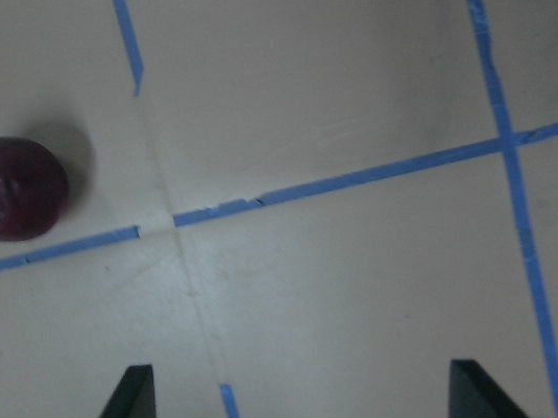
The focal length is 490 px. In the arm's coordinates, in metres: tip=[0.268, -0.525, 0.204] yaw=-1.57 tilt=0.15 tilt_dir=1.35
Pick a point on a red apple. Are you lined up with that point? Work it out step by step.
Red apple: pixel (4, 190)
Where the gripper would land: (320, 253)
Gap right in the image ≈ -0.203 m
Gap up in the image ≈ 0.055 m
Image right, in the arm's axes = (cos(yaw), sin(yaw)) = (cos(-1.57), sin(-1.57)) = (0.001, -1.000)
Image up, in the arm's axes = (-sin(yaw), cos(yaw)) = (1.000, 0.001)
Move = gap right × image right + gap up × image up = -0.203 × (0.001, -1.000) + 0.055 × (1.000, 0.001) = (0.055, 0.203) m
Goal = tip + move = (0.268, -0.525) + (0.055, 0.203) = (0.323, -0.322) m
Length of the move = √(0.055² + 0.203²) = 0.210 m
Lined up (within 0.02 m)? 0.210 ≥ 0.02, so no
